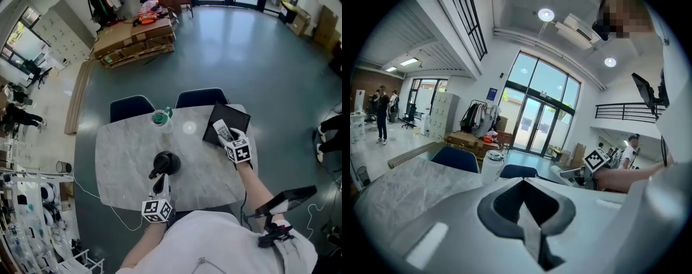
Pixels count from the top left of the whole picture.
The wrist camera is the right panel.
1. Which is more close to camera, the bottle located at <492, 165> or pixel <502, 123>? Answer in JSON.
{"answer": "bottle located at <492, 165>"}
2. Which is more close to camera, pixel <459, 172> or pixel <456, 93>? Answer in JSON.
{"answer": "pixel <459, 172>"}
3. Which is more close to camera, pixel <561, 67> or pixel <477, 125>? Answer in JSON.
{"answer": "pixel <477, 125>"}
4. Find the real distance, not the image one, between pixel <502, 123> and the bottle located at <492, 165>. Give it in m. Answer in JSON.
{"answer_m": 2.70}
